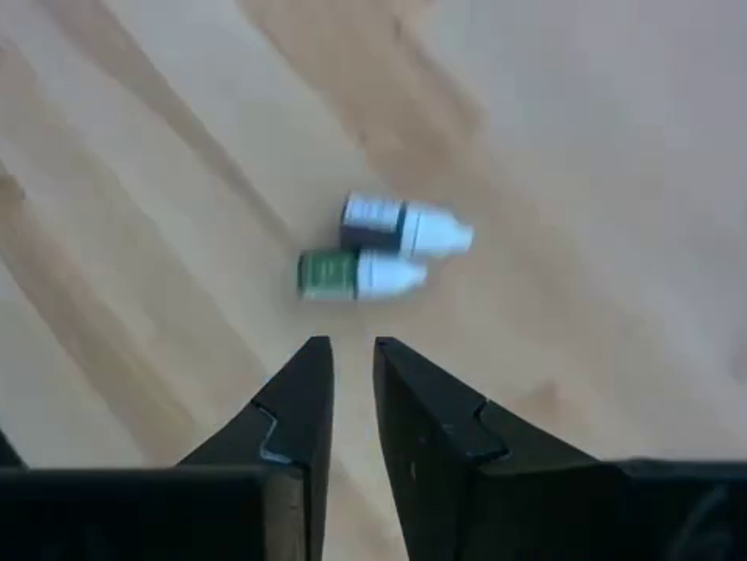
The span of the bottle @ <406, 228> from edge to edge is 19 mm.
